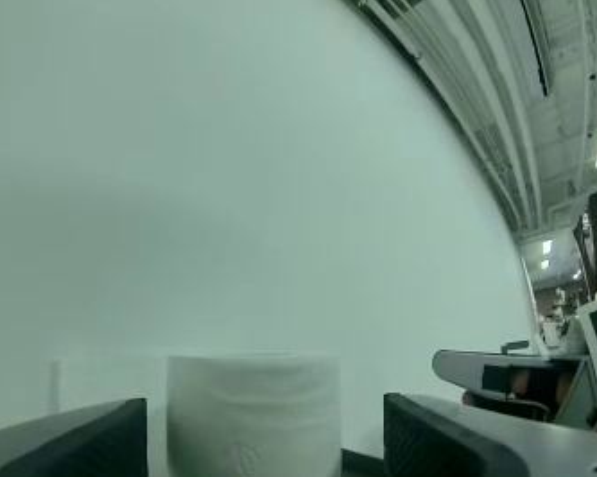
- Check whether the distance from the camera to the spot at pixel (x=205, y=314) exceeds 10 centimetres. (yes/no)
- Yes
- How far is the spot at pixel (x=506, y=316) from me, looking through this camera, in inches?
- Roughly 44.0 inches.
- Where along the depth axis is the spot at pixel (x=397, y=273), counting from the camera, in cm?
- The camera is 36.1 centimetres from the spot at pixel (x=397, y=273).
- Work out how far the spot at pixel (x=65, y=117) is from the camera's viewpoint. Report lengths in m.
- Approximately 0.136 metres.
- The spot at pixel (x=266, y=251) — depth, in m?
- 0.213 metres or so.
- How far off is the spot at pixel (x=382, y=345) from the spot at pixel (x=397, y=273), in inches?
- Roughly 4.3 inches in a straight line.
